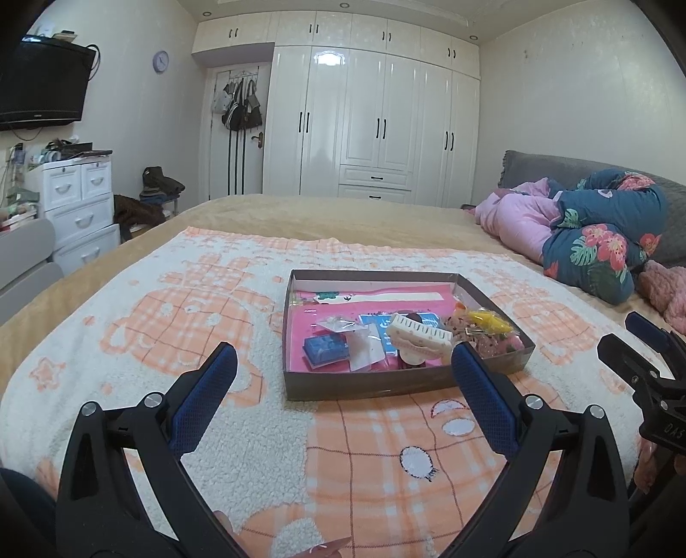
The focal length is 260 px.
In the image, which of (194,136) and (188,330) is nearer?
(188,330)

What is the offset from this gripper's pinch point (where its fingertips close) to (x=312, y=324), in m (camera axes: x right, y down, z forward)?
(-0.039, 0.033, 0.215)

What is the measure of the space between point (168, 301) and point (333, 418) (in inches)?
12.00

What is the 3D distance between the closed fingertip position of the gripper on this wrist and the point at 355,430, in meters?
0.12

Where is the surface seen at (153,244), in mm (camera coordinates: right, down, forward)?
(-498, -75, 566)

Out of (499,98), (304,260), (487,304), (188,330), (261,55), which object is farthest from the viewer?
(261,55)

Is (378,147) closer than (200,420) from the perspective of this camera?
No

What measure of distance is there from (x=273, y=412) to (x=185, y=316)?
20.4 cm

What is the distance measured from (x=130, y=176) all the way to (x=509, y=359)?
2.51 meters

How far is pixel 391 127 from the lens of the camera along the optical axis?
2.45 meters

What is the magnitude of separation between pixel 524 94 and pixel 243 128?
121.93 inches

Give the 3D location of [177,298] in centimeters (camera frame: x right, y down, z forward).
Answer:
(-25.8, 3.9, 35.5)

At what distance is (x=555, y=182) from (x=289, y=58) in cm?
266.9

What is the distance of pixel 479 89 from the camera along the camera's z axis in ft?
7.46

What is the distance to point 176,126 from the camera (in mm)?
2091

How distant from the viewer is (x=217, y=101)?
2505 mm

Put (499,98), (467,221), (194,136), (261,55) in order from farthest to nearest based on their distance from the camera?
(194,136), (261,55), (499,98), (467,221)

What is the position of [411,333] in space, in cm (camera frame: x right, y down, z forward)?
(7.2, 6.2, 26.4)

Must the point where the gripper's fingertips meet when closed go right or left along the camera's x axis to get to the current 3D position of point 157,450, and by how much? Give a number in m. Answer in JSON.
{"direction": "left", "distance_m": 0.045}

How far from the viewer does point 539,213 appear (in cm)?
77.9

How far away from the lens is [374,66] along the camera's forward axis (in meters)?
2.15

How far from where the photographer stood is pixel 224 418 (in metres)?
0.19

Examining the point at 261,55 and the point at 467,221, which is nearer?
the point at 467,221

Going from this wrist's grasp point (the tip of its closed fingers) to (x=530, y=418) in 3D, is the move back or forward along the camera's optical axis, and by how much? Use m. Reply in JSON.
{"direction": "back", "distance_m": 0.078}

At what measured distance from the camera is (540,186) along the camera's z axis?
131.2 cm

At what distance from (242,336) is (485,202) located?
1419mm

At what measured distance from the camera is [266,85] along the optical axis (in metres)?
2.49
